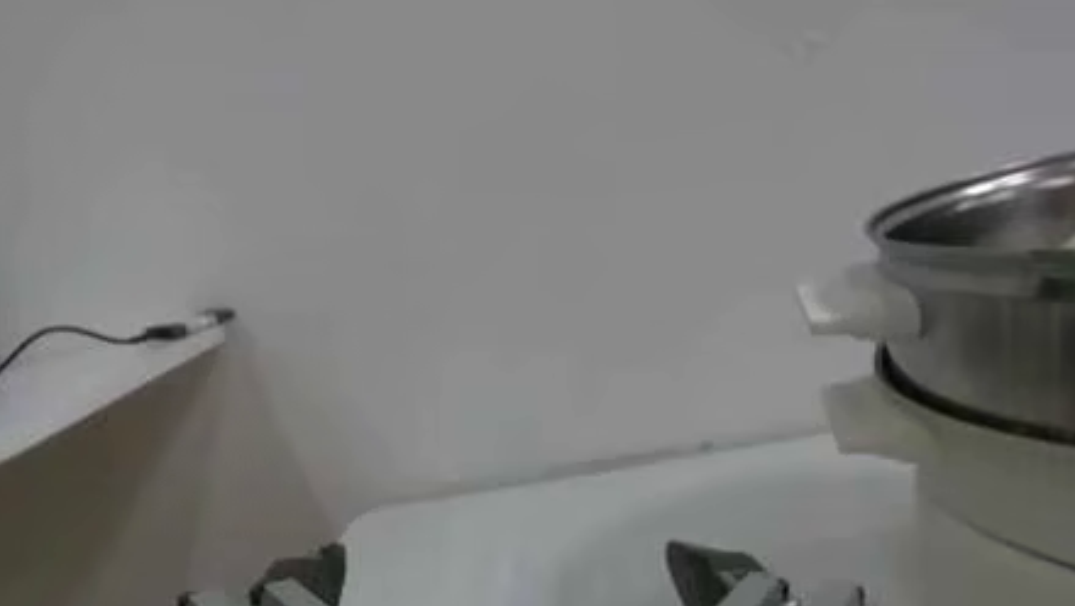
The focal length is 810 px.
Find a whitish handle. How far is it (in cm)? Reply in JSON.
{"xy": [853, 304], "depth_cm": 37.2}
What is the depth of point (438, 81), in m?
0.704
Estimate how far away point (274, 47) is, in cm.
71.9
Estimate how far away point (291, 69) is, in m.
0.722
